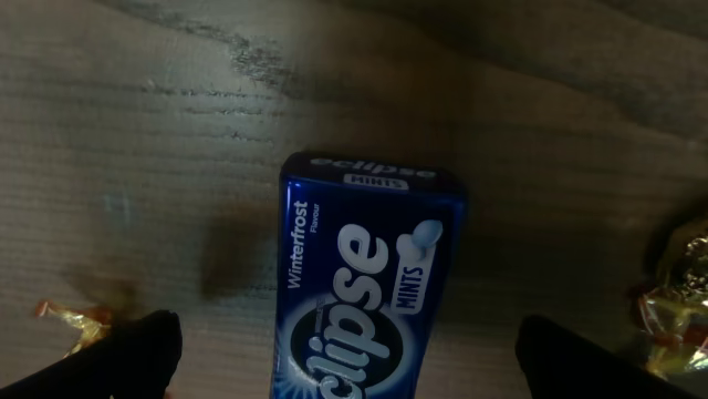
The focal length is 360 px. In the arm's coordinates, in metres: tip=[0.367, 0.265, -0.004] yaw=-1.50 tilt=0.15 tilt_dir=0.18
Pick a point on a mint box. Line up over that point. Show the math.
Mint box: at (365, 289)
Spot straight below the gripper: (353, 314)
Offset right in the image ~ 0.003 m
Offset up in the image ~ 0.018 m
Image right, in the arm's axes = (cos(yaw), sin(yaw)) = (cos(-1.50), sin(-1.50)) = (0.071, -0.997)
Image up, in the arm's axes = (-sin(yaw), cos(yaw)) = (0.997, 0.071)
Move = offset right * image right + offset up * image up = 0.003 * (0.071, -0.997) + 0.018 * (0.997, 0.071) = (0.018, -0.002) m
Goal = tip + move = (0.367, 0.265) + (0.018, -0.002) = (0.385, 0.263) m
Distance to move = sqrt(0.018**2 + (-0.002)**2) = 0.018 m
Lined up before the move (within 0.02 m)? 0.018 < 0.02, so yes
